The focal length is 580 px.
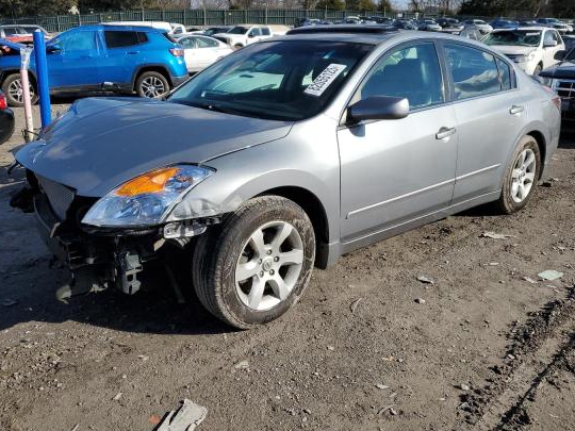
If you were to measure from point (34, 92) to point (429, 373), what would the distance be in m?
11.5

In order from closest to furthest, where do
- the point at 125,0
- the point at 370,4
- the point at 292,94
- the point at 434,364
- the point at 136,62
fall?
the point at 434,364
the point at 292,94
the point at 136,62
the point at 125,0
the point at 370,4

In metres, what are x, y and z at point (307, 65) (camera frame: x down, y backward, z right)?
(-1.06, -4.08, 0.14)

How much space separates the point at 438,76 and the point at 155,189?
250cm

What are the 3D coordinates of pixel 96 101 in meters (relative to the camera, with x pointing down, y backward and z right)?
(-0.87, -4.37, -1.46)

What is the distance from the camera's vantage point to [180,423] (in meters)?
2.65

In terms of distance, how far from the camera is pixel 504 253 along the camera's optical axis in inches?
187

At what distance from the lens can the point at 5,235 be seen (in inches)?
192

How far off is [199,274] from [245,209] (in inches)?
16.9

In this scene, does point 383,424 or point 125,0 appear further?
point 125,0

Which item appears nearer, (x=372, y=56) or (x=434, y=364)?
(x=434, y=364)

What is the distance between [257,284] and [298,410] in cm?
83

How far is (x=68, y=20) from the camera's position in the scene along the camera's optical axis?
47.8 m

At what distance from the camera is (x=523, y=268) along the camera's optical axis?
14.6 ft

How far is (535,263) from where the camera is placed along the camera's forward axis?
4.57 metres

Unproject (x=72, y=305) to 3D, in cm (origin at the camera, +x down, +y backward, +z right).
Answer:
(58, -370, -138)

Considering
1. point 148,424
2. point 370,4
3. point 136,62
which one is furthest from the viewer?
point 370,4

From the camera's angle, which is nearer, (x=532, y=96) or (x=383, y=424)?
(x=383, y=424)

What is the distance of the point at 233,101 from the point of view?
159 inches

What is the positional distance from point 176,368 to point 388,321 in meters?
1.33

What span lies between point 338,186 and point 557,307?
5.39 ft

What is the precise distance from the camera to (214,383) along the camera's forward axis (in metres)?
2.96

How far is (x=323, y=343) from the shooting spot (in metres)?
3.34
